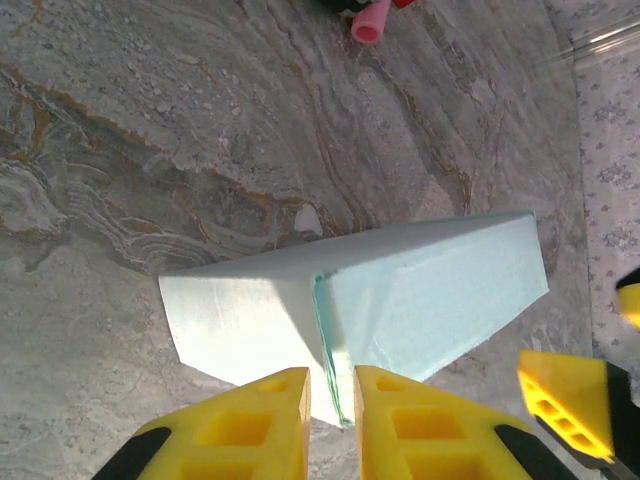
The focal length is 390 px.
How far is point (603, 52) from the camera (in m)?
0.713
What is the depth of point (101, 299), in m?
0.155
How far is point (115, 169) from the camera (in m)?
0.162
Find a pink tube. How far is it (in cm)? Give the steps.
Location: (367, 27)
Endpoints: (355, 16), (384, 24)
Size in the image = √((384 − 355)² + (24 − 16)²) = 30 px
True size ≈ 2.1 cm
Depth = focal length × true size / size in the image = 390 × 2.1 / 30 = 27.3 cm
